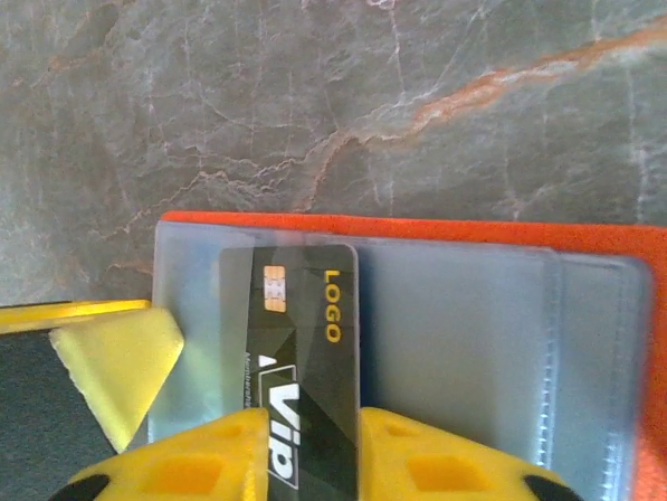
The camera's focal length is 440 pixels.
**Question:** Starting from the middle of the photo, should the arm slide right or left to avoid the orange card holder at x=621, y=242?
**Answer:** Left.

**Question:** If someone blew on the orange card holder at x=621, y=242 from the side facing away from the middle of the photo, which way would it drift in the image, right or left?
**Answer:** Left.

